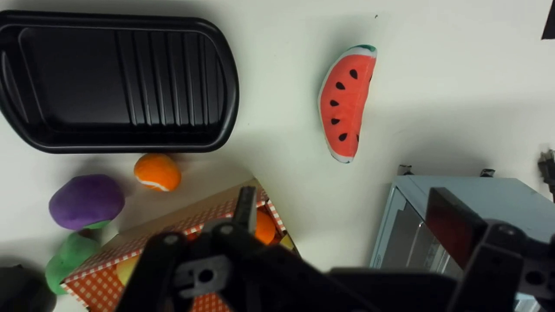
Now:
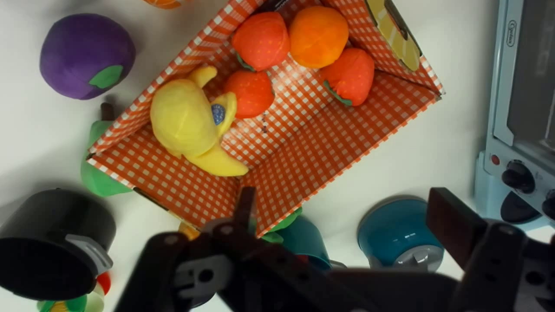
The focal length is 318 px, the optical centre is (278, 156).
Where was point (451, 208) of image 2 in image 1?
on the gripper
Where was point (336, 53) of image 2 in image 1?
hidden
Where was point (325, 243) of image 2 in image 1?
out of view
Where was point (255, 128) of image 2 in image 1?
hidden
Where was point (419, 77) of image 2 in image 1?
hidden
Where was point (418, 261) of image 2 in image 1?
out of view
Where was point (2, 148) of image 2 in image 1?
out of view
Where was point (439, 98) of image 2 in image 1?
hidden
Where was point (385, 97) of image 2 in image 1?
hidden
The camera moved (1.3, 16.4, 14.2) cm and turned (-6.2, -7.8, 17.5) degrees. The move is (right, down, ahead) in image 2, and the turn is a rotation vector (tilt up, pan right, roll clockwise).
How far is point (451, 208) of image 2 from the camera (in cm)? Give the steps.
Match in image 1: it moves with the camera, so can't triangulate
Estimated depth ~ 13.6 cm
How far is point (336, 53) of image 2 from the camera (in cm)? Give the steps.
Match in image 1: hidden, so can't triangulate
Estimated depth ~ 30.1 cm
